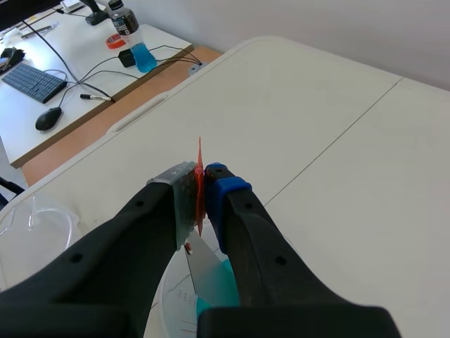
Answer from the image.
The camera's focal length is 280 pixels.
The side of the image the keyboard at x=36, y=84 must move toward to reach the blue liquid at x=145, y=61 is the right.
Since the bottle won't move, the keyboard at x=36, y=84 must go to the right in the image to meet it.
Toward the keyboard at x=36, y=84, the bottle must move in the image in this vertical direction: down.
